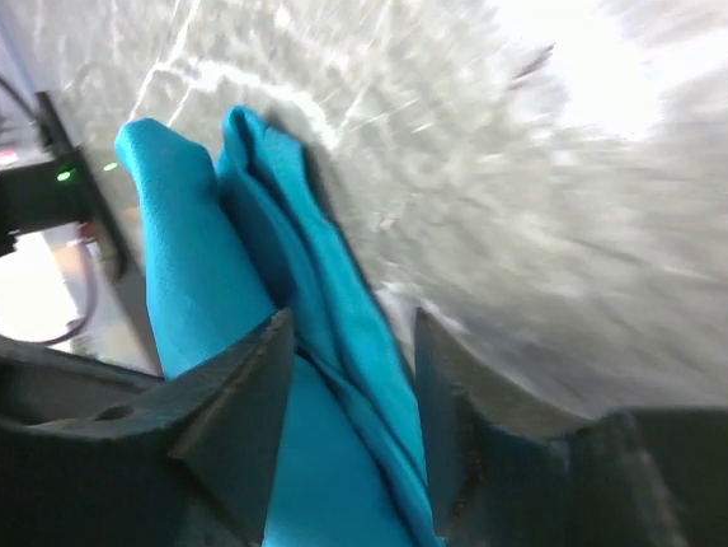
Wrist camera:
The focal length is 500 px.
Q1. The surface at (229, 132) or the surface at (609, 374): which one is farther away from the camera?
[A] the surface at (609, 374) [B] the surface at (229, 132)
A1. B

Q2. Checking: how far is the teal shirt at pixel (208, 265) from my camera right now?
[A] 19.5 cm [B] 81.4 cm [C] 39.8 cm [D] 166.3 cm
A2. A

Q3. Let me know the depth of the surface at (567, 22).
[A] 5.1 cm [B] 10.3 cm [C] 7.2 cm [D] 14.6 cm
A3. B

